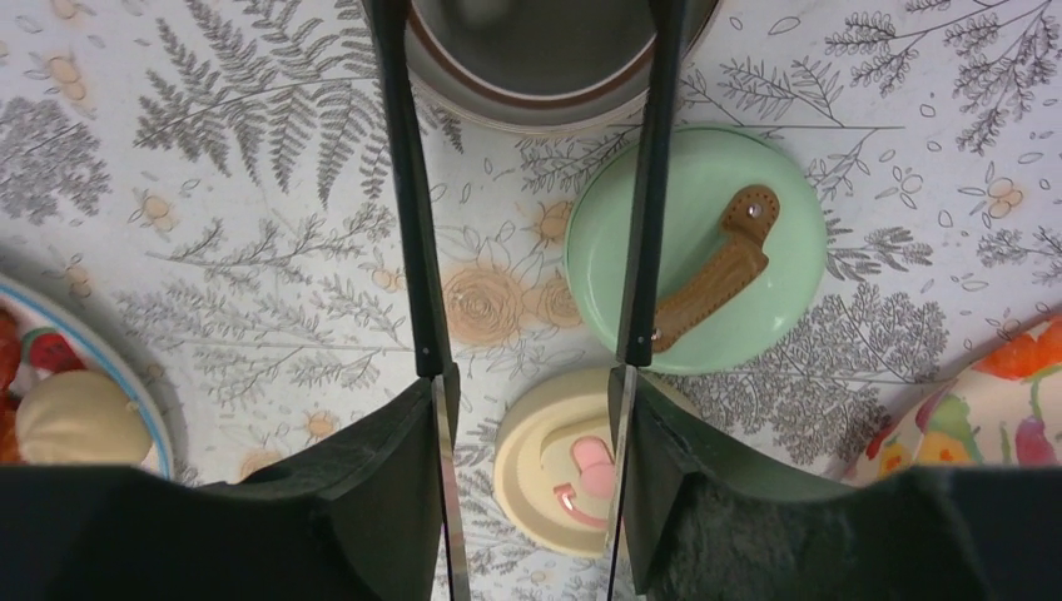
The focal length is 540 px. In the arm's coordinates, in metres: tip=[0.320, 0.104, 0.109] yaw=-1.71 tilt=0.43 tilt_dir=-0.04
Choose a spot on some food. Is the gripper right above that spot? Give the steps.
Food: pixel (79, 425)
Spot straight below the gripper: (545, 245)
Error right in the picture ≈ -0.214 m
Error up in the picture ≈ -0.074 m
Picture right, in the arm's axes = (cos(yaw), sin(yaw)) = (cos(-1.71), sin(-1.71)) = (-0.139, -0.990)
Picture up, in the arm's axes = (-sin(yaw), cos(yaw)) = (0.990, -0.139)
Move = error right × picture right + error up × picture up = -0.214 × (-0.139, -0.990) + (-0.074) × (0.990, -0.139) = (-0.044, 0.222) m
New position = tip + move = (0.320, 0.104) + (-0.044, 0.222) = (0.276, 0.326) m
Length of the move = √((-0.044)² + 0.222²) = 0.226 m
Lined up (within 0.02 m)? 0.226 ≥ 0.02, so no
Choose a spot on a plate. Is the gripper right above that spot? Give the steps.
Plate: pixel (38, 313)
Spot straight below the gripper: (545, 245)
Error right in the picture ≈ -0.230 m
Error up in the picture ≈ -0.026 m
Picture right, in the arm's axes = (cos(yaw), sin(yaw)) = (cos(-1.71), sin(-1.71)) = (-0.139, -0.990)
Picture up, in the arm's axes = (-sin(yaw), cos(yaw)) = (0.990, -0.139)
Move = error right × picture right + error up × picture up = -0.230 × (-0.139, -0.990) + (-0.026) × (0.990, -0.139) = (0.006, 0.231) m
New position = tip + move = (0.320, 0.104) + (0.006, 0.231) = (0.326, 0.335) m
Length of the move = √(0.006² + 0.231²) = 0.231 m
Lined up (within 0.02 m)? 0.231 ≥ 0.02, so no
